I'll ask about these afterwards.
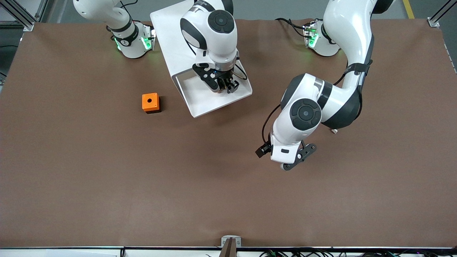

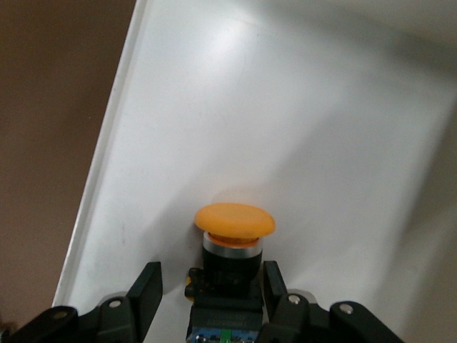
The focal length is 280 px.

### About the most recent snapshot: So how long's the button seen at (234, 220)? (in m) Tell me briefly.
close to 0.037 m

